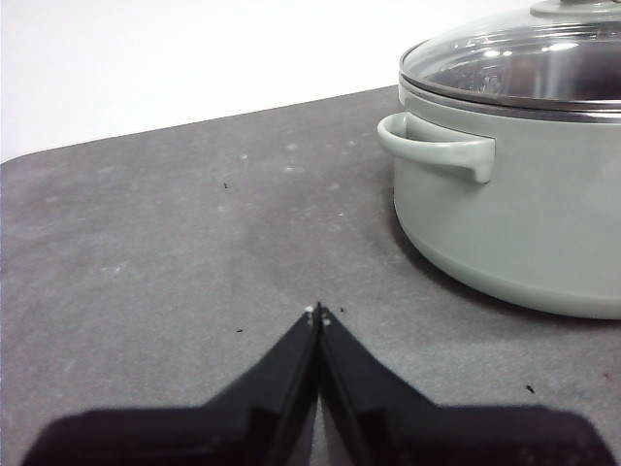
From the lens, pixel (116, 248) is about 422 mm away.
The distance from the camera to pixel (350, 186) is 473 mm.
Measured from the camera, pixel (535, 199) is 229 mm away.
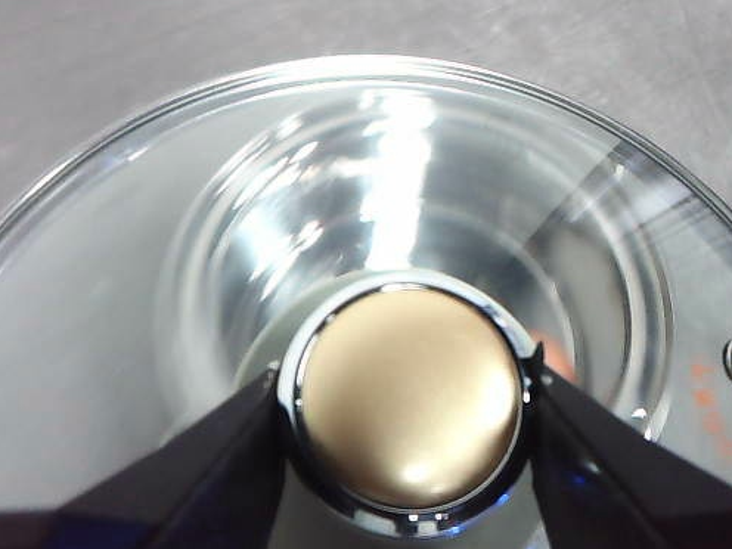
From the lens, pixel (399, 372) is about 108 mm away.
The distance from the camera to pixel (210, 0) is 603 mm.
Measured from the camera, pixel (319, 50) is 573 mm away.
